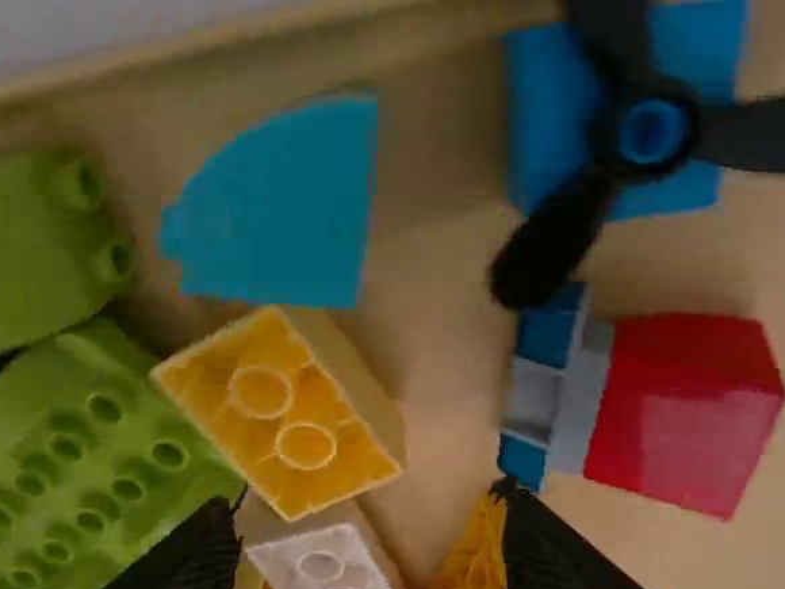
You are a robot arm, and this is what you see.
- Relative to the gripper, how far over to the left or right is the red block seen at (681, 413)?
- 6.2cm right
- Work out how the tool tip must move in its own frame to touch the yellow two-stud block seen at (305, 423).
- 1.4cm left, 0.6cm up, 2.2cm forward
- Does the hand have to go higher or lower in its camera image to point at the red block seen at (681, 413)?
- up
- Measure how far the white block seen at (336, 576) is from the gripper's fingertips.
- roughly 6.6cm
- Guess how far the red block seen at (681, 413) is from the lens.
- roughly 10.4cm
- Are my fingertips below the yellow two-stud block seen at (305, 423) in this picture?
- yes
